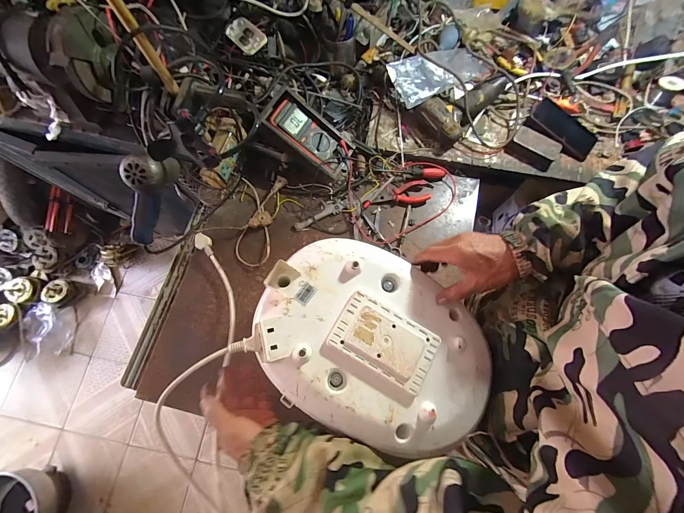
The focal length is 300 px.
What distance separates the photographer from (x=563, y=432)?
24.1 centimetres

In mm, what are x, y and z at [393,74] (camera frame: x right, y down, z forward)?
(110, -390, 645)

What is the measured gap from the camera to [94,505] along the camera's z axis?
109.8 centimetres

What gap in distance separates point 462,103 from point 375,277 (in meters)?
0.500

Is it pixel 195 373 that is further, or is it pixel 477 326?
pixel 195 373

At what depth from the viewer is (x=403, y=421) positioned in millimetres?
381

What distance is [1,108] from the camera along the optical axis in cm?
72.4

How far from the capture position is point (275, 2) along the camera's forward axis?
2.381ft

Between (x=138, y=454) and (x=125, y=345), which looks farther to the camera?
(x=125, y=345)

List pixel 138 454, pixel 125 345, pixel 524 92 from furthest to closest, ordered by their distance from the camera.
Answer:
1. pixel 125 345
2. pixel 138 454
3. pixel 524 92

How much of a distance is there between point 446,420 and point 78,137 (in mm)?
1002

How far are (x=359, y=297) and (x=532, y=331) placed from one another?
228 millimetres

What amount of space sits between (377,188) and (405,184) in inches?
2.60

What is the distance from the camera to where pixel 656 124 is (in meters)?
0.714

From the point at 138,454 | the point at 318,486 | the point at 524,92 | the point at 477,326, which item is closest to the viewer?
the point at 318,486

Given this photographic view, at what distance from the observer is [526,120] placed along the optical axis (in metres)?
0.705

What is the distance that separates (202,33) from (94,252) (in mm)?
1219

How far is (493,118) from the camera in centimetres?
72.7

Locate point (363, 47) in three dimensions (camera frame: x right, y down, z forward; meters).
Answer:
(0.053, -0.506, 0.728)

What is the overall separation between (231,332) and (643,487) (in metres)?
0.573

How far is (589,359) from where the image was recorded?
9.43 inches

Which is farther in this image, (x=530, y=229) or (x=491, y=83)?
(x=491, y=83)

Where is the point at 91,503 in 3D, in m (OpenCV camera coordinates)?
(-0.931, 0.915, 1.115)
